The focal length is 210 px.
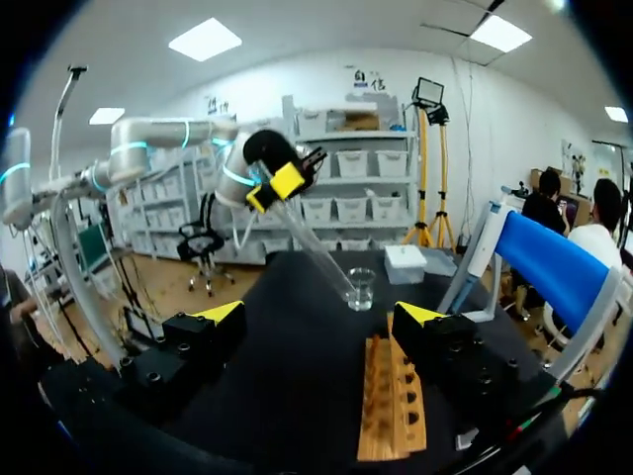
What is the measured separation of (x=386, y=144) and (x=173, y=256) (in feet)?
10.479

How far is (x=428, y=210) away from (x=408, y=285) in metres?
1.962

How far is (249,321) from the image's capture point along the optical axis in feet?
1.429

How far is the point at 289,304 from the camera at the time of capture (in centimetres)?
50.0

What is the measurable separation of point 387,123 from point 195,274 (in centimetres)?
284.1

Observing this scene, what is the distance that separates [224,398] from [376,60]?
9.464 ft

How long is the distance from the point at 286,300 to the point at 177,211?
2.470 meters

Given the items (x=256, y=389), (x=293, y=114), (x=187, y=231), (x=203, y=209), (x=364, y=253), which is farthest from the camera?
(x=187, y=231)

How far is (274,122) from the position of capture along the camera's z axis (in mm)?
1786

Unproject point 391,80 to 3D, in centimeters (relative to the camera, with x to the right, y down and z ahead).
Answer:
(81.7, -173.4, 184.7)

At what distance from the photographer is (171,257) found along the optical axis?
2.628 m

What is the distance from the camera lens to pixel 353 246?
2012 millimetres

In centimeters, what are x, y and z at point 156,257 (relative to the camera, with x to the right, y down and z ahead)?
(-270.5, 44.0, 265.7)

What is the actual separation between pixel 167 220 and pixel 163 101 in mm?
2148

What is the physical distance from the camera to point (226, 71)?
2.046 meters

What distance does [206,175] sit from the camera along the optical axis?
196.6cm

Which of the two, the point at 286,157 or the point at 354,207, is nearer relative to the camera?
the point at 286,157

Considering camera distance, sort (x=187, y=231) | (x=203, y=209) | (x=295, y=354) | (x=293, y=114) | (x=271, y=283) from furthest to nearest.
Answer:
(x=187, y=231), (x=203, y=209), (x=293, y=114), (x=271, y=283), (x=295, y=354)

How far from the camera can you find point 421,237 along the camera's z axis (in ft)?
5.739

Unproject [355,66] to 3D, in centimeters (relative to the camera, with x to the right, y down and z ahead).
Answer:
(41.2, -191.8, 185.9)

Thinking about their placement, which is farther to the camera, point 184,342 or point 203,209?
point 203,209

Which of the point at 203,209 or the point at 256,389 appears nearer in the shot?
the point at 256,389

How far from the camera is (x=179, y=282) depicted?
1978mm
